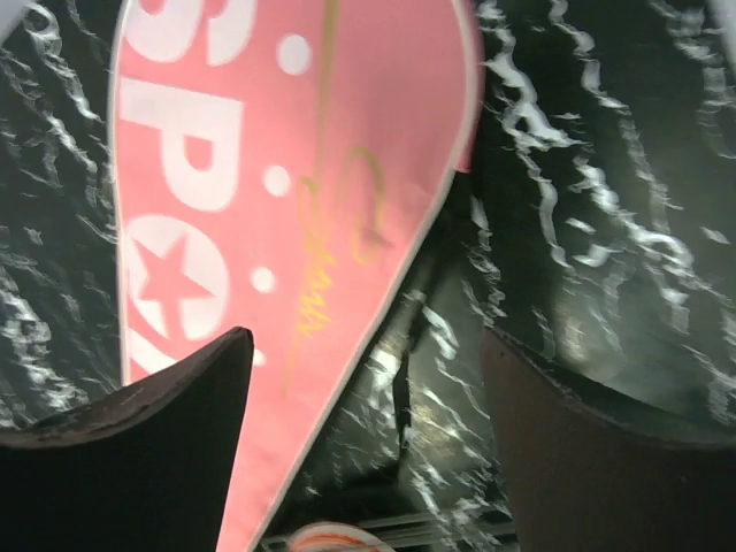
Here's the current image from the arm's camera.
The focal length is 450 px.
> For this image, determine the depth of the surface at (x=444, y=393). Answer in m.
0.328 m
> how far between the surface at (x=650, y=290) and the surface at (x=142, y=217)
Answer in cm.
35.1 cm
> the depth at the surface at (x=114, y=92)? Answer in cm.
32.6 cm
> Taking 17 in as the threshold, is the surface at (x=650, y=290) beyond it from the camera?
no
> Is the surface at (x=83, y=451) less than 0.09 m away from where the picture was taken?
yes
